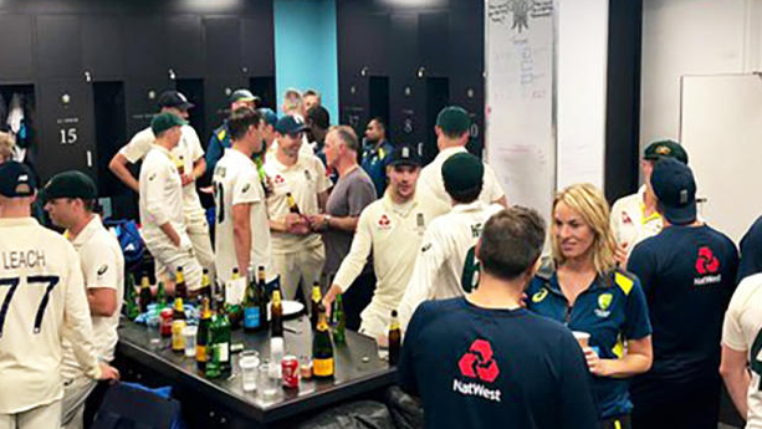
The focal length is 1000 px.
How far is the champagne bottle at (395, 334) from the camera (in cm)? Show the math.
Edges: (395, 310), (394, 365)
Real span: about 23.1 cm
Span in the image = sqrt((395 - 394)^2 + (365 - 310)^2) = 55 px
Distance from the camera = focal length * real span / span in the image = 1000 * 23.1 / 55 = 420.0 cm
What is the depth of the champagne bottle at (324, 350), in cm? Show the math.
Edges: (323, 311), (323, 380)
Real span: about 28.0 cm
Span in the image = 380 - 311 = 69 px
Distance from the camera = focal length * real span / span in the image = 1000 * 28.0 / 69 = 405.8 cm
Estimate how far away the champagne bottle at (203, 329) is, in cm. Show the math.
Edges: (206, 295), (200, 371)
Real span: about 32.6 cm
Span in the image = sqrt((206 - 200)^2 + (371 - 295)^2) = 76 px
Distance from the camera = focal length * real span / span in the image = 1000 * 32.6 / 76 = 428.9 cm
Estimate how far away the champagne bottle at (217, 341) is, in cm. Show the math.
Edges: (219, 303), (219, 379)
Real span: about 31.7 cm
Span in the image = 379 - 303 = 76 px
Distance from the camera = focal length * real span / span in the image = 1000 * 31.7 / 76 = 417.1 cm
